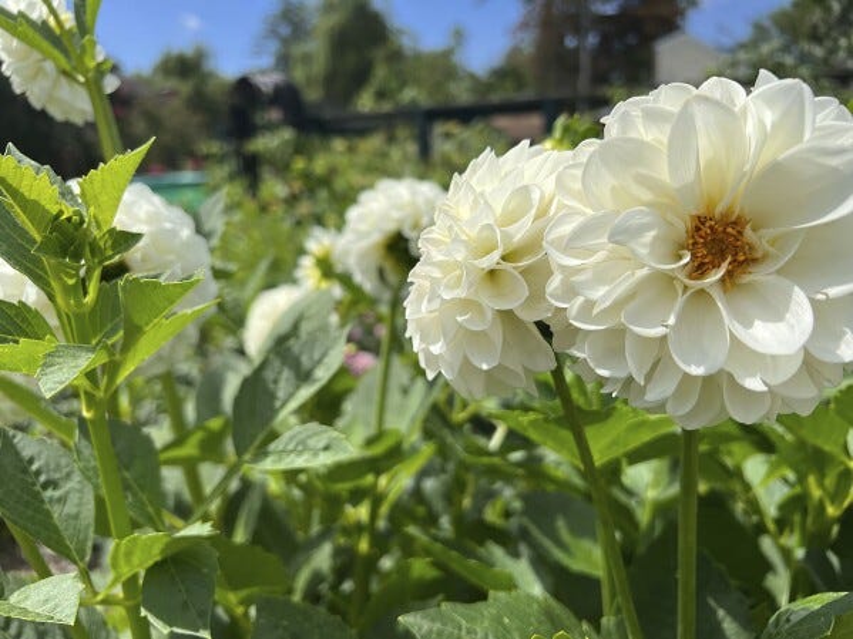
Report the depth value at the green stem at (385,362). The camera is 77.0 cm from the green stem at (385,362).
Depth reading at the white dahlia flower at (489,273)? Looks like 49.5 cm.
Give me the depth of the serrated leaf at (288,369). Approximately 63.4 cm.
The green leaf at (598,430) vs the dahlia petal at (707,154): how much deeper into the scene is the first? The gap is 11.1 cm.
